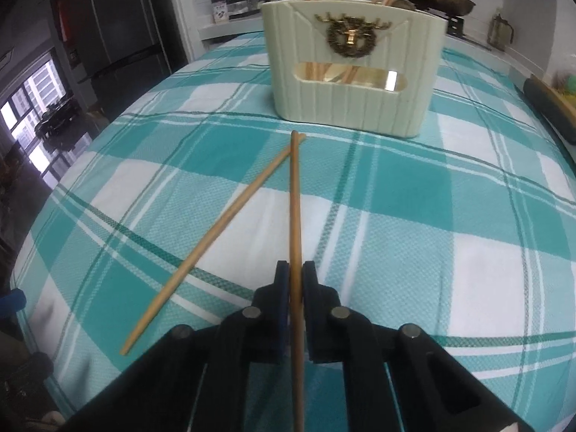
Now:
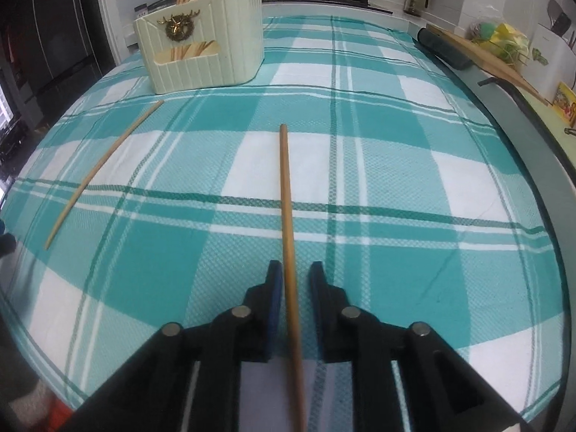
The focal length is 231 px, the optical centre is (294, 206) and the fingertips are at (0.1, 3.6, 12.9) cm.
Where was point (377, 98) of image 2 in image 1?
[534, 189]
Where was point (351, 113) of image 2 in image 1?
[525, 211]
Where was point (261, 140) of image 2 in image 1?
[473, 251]
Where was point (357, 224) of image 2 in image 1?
[535, 352]
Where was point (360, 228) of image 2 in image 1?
[536, 355]
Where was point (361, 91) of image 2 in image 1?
[522, 177]
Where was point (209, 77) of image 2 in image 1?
[375, 119]
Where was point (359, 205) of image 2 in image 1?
[538, 334]
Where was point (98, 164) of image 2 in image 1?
[213, 230]
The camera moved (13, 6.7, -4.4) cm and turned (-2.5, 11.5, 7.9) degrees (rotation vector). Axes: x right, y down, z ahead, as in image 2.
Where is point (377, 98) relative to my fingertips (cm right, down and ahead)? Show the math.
Same point in image 1: (534, 189)
Lens distortion: too large to triangulate
Depth: about 24.0 cm
Right of the camera: about 9.9 cm
Down from the camera: about -12.8 cm
Offset = (right, down, depth) - fingertips = (9.9, -12.8, 24.0) - (0.1, 3.6, 12.9) = (9.8, -16.4, 11.1) cm
Between the fingers? no
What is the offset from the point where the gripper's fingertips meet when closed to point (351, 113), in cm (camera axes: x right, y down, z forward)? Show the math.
Same point in image 1: (525, 211)
Lens distortion: too large to triangulate
Depth: about 21.9 cm
Right of the camera: about 5.9 cm
Down from the camera: about -9.6 cm
Offset = (right, down, depth) - fingertips = (5.9, -9.6, 21.9) - (0.1, 3.6, 12.9) = (5.8, -13.2, 9.0) cm
Between the fingers? no
